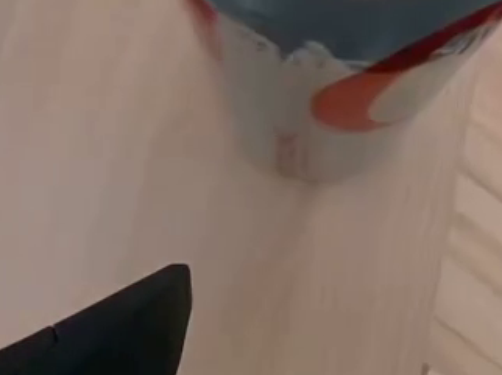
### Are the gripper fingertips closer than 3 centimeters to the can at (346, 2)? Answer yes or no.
No

